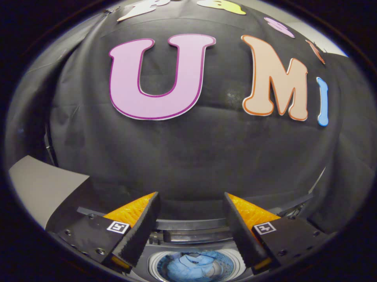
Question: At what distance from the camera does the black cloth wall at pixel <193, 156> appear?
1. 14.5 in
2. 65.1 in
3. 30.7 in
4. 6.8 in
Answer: 1

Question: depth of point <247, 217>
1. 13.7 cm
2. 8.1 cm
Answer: 2

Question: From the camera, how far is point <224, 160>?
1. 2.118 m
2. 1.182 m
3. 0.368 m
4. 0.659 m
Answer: 3

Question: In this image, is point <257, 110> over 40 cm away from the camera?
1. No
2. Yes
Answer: 1

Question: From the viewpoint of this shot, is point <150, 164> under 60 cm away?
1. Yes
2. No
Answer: 1

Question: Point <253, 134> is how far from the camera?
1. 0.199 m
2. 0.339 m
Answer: 2

